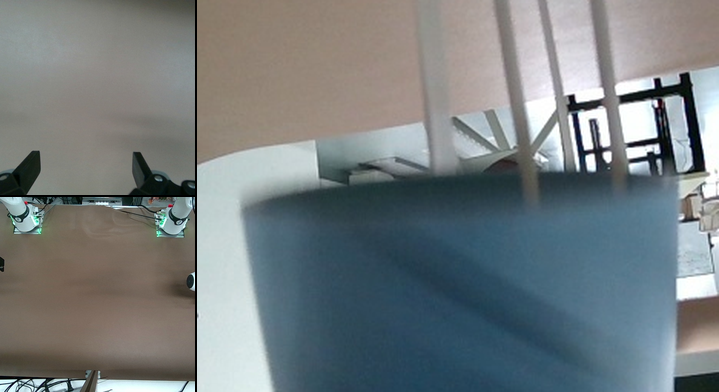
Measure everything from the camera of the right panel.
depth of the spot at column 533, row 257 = 89mm
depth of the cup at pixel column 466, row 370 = 91mm
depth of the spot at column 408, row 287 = 91mm
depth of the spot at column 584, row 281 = 92mm
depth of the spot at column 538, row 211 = 89mm
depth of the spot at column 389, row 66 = 422mm
